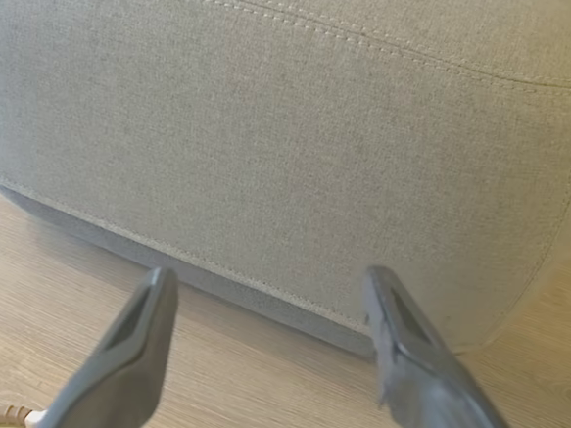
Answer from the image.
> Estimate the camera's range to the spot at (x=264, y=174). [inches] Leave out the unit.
13.2
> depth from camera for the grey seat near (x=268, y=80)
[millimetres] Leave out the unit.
302
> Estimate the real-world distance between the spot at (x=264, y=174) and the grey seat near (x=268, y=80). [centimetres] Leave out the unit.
6.5
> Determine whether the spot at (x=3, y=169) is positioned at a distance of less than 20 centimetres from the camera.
no
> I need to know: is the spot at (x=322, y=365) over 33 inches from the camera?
no
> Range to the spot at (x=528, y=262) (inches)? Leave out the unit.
12.8
